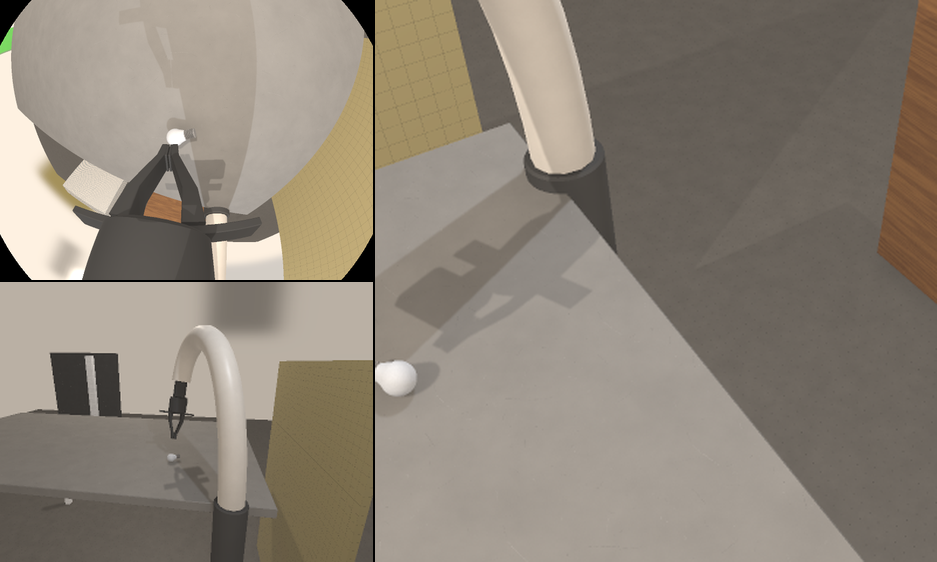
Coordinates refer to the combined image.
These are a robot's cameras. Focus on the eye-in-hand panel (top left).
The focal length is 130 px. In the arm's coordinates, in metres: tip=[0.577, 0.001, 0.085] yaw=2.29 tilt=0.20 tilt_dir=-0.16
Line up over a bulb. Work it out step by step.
Bulb: at (180, 136)
Where the gripper would land: (182, 121)
Error right in the image ≈ -0.001 m
Error up in the image ≈ -0.015 m
Image right, in the arm's axes = (cos(yaw), sin(yaw)) = (cos(2.29), sin(2.29)) = (-0.659, 0.752)
Image up, in the arm's axes = (-sin(yaw), cos(yaw)) = (-0.752, -0.659)
Move = error right × image right + error up × image up = -0.001 × (-0.659, 0.752) + (-0.015) × (-0.752, -0.659) = (0.012, 0.009) m
New position = tip + move = (0.577, 0.001) + (0.012, 0.009) = (0.589, 0.010) m
Length of the move = √(0.012² + 0.009²) = 0.015 m
Lined up already (within 0.02 m)? 0.015 < 0.02, so yes
